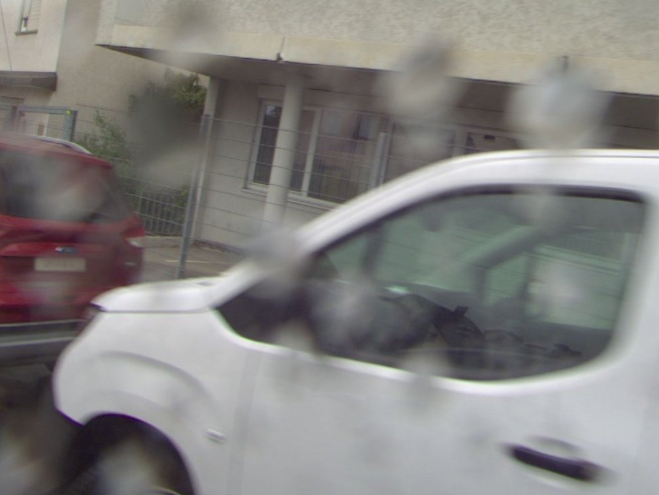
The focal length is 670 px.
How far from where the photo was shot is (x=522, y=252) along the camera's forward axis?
5.55 ft

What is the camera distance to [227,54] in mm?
9622

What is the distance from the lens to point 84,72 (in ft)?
55.5

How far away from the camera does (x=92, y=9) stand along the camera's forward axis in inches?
659

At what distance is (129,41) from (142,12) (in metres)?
0.76

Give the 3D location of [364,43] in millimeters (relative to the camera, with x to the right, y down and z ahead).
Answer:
(451, -2489, 8386)

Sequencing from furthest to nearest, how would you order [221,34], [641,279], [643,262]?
1. [221,34]
2. [643,262]
3. [641,279]

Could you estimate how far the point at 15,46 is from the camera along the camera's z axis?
19.2 meters

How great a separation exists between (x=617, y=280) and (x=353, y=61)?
24.0 ft

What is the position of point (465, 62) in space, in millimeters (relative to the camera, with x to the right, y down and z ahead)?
(1585, -2060, 7598)

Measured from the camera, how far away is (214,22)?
10.3m

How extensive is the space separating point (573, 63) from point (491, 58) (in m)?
0.93

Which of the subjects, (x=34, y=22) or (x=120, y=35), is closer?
(x=120, y=35)

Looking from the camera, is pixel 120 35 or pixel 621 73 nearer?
pixel 621 73

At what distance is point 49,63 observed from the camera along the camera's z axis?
16911 mm

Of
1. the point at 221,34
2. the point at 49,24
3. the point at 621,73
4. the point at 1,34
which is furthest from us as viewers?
the point at 1,34

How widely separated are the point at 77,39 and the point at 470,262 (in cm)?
1701

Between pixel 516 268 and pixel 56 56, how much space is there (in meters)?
17.1

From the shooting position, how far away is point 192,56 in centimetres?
1018

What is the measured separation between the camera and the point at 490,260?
174cm

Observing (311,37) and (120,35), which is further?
(120,35)

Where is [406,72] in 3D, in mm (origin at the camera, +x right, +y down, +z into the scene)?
(947, -2044, 8013)

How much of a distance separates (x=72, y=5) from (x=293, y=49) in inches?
390
